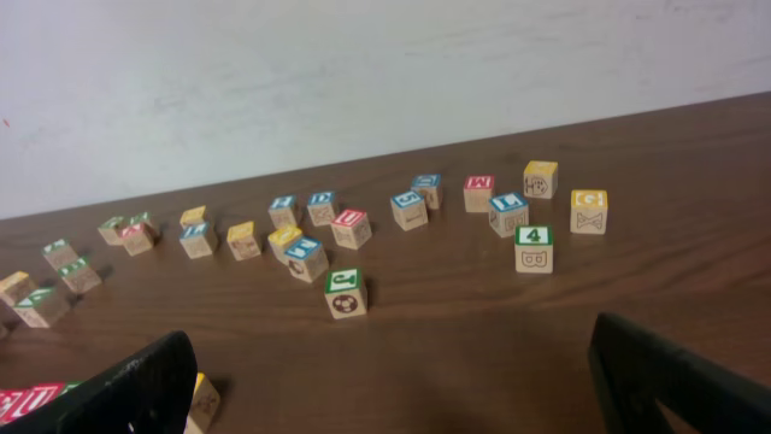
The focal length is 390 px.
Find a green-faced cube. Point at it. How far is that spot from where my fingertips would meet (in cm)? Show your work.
Where the fingertips would meet: pixel (380, 359), depth: about 9.5 cm
Green-faced cube: pixel (346, 289), depth: about 32.6 cm
Forward = object depth - fingertip depth = 32.6 - 9.5 = 23.1 cm
Right of the fingertips: about -2.9 cm
Down from the fingertips: about 2.7 cm
Straight-line distance = sqrt(forward^2 + right^2 + down^2) = sqrt(23.1^2 + (-2.9)^2 + 2.7^2) = 23.4 cm
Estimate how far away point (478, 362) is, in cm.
27.7
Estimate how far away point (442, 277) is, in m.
0.358
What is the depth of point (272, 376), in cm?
30.4
